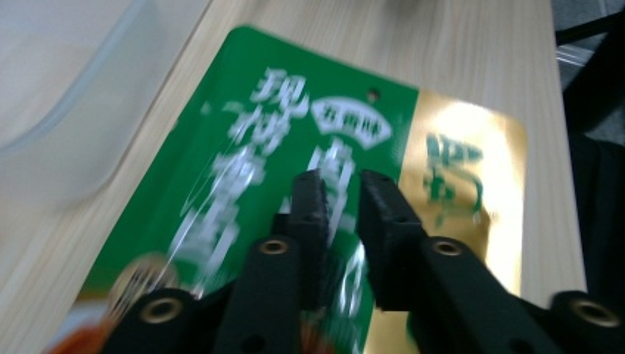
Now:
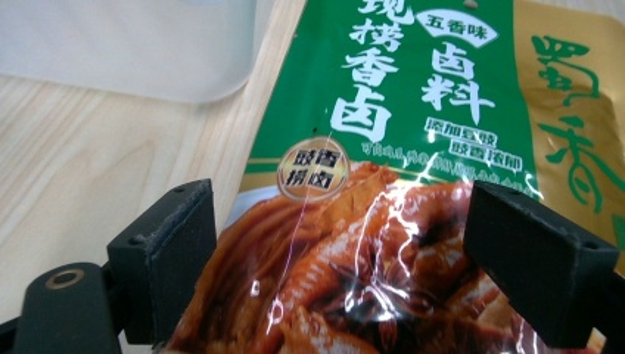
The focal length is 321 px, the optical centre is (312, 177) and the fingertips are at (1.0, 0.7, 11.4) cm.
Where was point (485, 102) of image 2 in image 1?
[347, 218]
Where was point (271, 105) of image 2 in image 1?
[127, 210]
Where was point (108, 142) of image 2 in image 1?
out of view
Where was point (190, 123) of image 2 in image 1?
[43, 223]
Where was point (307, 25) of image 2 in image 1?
[190, 114]
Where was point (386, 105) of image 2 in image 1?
[238, 218]
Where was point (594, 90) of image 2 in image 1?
[476, 207]
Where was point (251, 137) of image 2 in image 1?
[100, 244]
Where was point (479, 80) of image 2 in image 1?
[351, 190]
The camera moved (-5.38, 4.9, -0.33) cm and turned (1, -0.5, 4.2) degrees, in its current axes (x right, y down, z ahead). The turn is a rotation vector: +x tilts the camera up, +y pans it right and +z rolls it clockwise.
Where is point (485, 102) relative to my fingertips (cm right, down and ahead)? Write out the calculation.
In image 1: (347, 218)
Lens distortion: small
With the camera's turn undone = (347, 218) rotated by (-1, 0.5, -4.2) degrees = (353, 221)
Disparity in x = 353 - 485 = -132 px
Pixels from centre = 353 - 312 = 41 px
Depth = (focal length * move right - pixels from centre * move ahead) / disparity = (321 * (-5.38) - 41 * (-0.33)) / (-132) = (-1726.98 - (-13.53)) / (-132) = -1713.45 / (-132) = 13.0 cm
Right of the camera = (x - centre x) * depth / focal length = (485 - 312) * 13.0 / 321 = 7.0 cm
Down from the camera = (y - centre y) * depth / focal length = (102 - 177) * 13.0 / 321 = -3.0 cm
From the fingertips = (right, down, depth) - fingertips = (7.0, -3.0, 13.0) - (1.0, 0.7, 11.4) = (6.0, -3.7, 1.6) cm
Between the fingers? no
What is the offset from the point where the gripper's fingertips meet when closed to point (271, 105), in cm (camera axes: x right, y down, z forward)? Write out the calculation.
In image 1: (127, 210)
Lens distortion: small
With the camera's turn undone = (127, 210) rotated by (-1, 0.5, -4.2) degrees = (133, 229)
Disparity in x = 133 - 271 = -138 px
Pixels from centre = 133 - 312 = -179 px
Depth = (focal length * move right - pixels from centre * move ahead) / disparity = (321 * (-5.38) - (-179) * (-0.33)) / (-138) = (-1726.98 - 59.07) / (-138) = -1786.05 / (-138) = 12.9 cm
Right of the camera = (x - centre x) * depth / focal length = (271 - 312) * 12.9 / 321 = -1.6 cm
Down from the camera = (y - centre y) * depth / focal length = (105 - 177) * 12.9 / 321 = -2.9 cm
From the fingertips = (right, down, depth) - fingertips = (-1.6, -2.9, 12.9) - (1.0, 0.7, 11.4) = (-2.6, -3.6, 1.5) cm
Between the fingers? no
